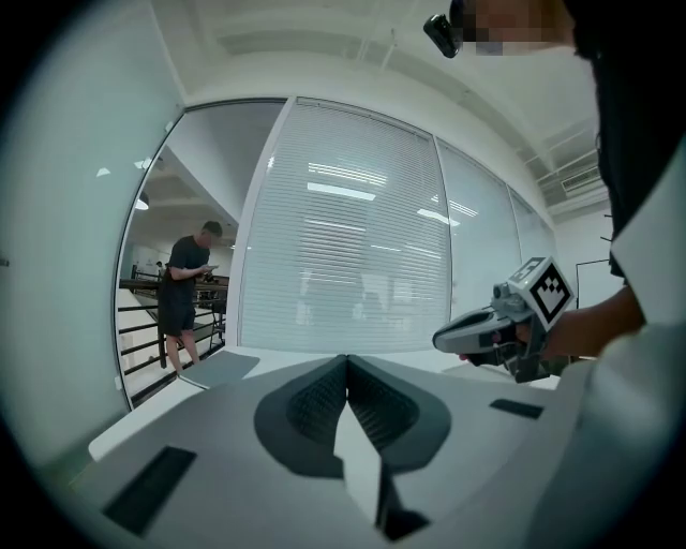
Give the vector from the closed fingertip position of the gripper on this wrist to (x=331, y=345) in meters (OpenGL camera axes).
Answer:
(-0.059, -0.259, -0.558)

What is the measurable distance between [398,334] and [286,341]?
51.2 centimetres

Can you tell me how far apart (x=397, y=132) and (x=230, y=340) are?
1540mm

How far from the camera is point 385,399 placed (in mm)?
66

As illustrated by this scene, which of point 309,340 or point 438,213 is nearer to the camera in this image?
point 309,340

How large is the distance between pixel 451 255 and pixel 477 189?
737 millimetres

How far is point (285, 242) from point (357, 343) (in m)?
0.547

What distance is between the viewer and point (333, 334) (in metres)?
0.675

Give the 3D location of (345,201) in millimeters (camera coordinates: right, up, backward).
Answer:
(11, 353, -742)

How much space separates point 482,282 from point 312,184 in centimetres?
118.4

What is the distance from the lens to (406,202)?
2.651 ft

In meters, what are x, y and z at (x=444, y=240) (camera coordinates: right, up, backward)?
(0.579, 0.192, -0.833)

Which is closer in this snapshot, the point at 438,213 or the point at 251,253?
the point at 251,253

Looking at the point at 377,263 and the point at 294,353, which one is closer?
the point at 294,353

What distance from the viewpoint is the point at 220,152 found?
134.1 cm

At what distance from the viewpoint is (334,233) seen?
0.717 metres

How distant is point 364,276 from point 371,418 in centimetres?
66.2

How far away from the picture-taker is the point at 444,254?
824 mm

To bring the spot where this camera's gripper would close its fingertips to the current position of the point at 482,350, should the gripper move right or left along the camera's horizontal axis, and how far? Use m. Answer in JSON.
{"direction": "right", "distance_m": 0.162}

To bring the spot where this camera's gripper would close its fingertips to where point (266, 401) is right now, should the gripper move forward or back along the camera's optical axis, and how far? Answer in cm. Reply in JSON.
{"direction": "back", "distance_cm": 5.9}

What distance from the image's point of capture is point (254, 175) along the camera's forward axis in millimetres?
656

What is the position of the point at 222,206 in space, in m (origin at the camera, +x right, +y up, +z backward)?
(-1.673, 0.938, -1.838)

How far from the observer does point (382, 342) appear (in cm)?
71.1

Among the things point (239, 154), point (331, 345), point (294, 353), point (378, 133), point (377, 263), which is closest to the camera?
point (294, 353)

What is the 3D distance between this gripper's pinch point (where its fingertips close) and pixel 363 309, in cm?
61.4

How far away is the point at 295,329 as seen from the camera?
0.648m

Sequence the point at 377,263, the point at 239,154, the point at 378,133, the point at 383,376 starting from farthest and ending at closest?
the point at 239,154 > the point at 378,133 > the point at 377,263 > the point at 383,376
